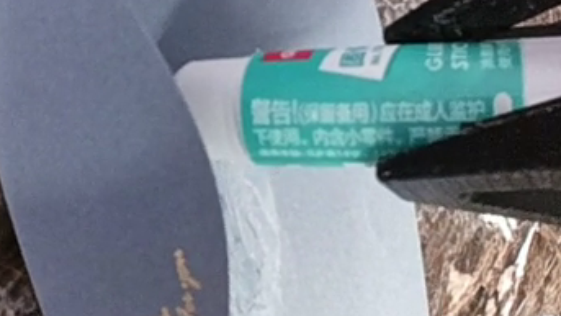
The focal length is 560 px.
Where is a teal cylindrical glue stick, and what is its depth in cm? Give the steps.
Pixel: (355, 105)
Opposite edges: (388, 46), (395, 152)
Size in the image = √((395 − 388)² + (152 − 46)²) = 106 px
True size ≈ 1.9 cm
Distance from the camera = focal length × true size / size in the image = 560 × 1.9 / 106 = 10.0 cm
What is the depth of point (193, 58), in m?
0.128
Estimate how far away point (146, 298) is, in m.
0.103
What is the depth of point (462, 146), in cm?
8.0
